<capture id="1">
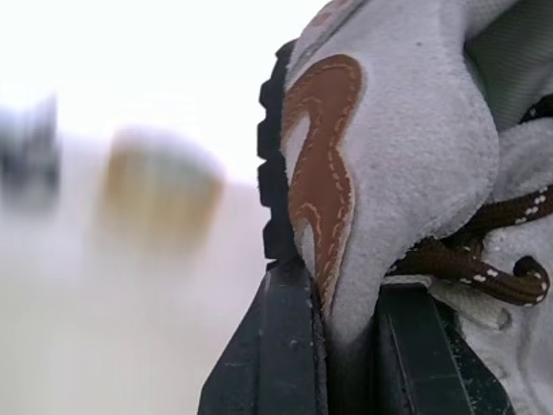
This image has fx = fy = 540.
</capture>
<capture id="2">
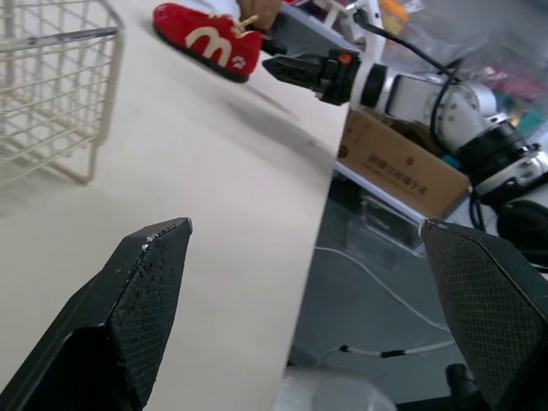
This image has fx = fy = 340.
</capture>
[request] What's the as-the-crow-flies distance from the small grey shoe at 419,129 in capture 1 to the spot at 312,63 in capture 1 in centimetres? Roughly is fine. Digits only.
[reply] 3
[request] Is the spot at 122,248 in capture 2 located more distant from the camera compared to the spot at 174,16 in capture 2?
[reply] no
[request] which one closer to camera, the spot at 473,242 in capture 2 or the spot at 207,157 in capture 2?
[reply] spot at 473,242 in capture 2
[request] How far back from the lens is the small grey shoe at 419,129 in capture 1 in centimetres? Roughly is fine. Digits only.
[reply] 7
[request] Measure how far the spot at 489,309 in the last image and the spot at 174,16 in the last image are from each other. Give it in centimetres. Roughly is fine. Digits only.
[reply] 49
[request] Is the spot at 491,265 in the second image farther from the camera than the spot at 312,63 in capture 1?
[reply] no
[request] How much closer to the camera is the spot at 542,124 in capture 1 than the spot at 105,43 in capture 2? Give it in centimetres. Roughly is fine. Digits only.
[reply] 10
